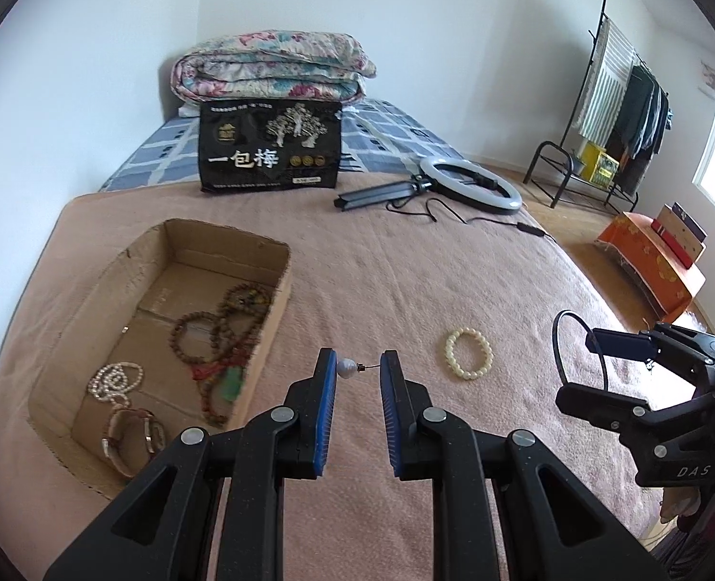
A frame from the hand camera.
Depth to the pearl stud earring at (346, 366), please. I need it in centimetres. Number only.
12.2
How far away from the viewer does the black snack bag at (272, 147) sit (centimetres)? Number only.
41.5
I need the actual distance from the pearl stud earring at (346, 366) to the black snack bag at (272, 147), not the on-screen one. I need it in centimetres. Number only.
41.3
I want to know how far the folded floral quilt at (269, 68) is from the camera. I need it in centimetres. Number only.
77.4
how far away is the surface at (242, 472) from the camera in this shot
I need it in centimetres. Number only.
5.6
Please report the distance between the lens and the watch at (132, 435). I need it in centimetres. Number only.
16.4
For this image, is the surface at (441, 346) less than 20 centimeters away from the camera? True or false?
False.
